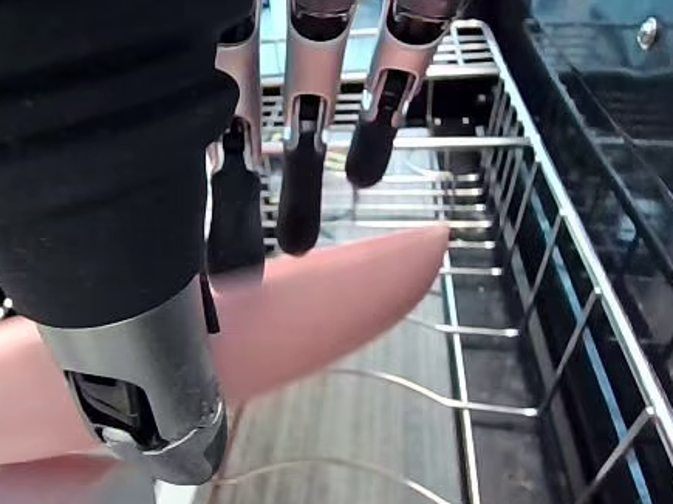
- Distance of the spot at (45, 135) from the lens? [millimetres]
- 42 mm
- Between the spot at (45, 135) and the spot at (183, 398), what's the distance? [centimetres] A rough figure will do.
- 5 cm
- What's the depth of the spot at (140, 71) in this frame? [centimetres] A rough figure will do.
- 4 cm
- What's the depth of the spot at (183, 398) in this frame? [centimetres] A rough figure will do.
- 8 cm
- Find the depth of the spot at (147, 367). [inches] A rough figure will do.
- 3 in
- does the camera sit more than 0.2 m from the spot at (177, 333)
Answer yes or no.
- no
